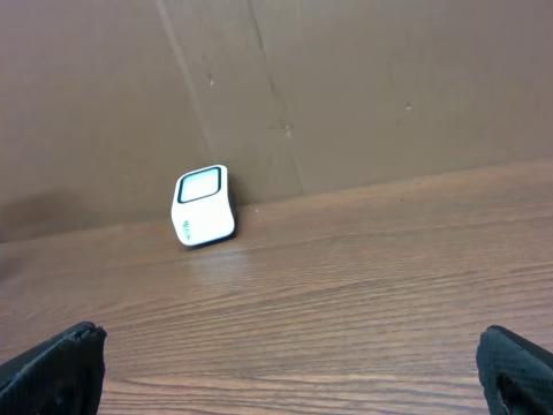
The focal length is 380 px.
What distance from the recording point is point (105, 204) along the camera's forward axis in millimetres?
801

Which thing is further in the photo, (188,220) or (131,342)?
(188,220)

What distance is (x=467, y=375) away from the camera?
10.51 inches

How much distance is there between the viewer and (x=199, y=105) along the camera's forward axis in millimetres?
631

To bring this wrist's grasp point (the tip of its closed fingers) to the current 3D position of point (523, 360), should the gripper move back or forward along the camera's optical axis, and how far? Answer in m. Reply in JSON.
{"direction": "back", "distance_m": 0.022}

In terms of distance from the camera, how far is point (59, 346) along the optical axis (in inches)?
3.06

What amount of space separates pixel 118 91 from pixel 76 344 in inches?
26.17

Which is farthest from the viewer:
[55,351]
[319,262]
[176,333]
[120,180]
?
[120,180]

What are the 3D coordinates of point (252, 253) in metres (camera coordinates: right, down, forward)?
(-0.032, 0.063, 0.523)

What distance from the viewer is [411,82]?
531mm

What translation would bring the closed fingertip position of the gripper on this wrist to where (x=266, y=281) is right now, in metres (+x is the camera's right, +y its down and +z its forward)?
(-0.017, 0.055, 0.358)

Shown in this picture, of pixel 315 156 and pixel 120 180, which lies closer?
pixel 315 156

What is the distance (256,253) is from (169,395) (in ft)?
0.72

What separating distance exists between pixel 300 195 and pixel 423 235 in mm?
263

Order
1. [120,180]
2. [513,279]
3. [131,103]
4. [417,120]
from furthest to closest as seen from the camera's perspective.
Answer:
[120,180]
[131,103]
[417,120]
[513,279]

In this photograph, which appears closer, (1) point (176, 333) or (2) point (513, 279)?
(2) point (513, 279)

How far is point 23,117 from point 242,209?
0.47 m

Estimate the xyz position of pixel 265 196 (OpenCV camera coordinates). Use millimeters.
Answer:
(-18, -20, 682)

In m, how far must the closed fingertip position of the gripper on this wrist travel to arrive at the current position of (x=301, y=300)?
0.32

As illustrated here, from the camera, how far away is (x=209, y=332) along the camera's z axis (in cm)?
40.0

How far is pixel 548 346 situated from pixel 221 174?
483 millimetres

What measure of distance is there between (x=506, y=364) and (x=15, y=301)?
0.70m

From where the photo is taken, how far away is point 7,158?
0.82 metres

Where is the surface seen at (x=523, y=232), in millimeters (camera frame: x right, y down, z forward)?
(272, 27, 391)

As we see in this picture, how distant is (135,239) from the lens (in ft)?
2.29

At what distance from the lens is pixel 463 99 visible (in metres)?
0.52

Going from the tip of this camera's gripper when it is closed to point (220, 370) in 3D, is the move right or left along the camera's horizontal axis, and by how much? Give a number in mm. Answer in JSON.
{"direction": "left", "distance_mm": 57}
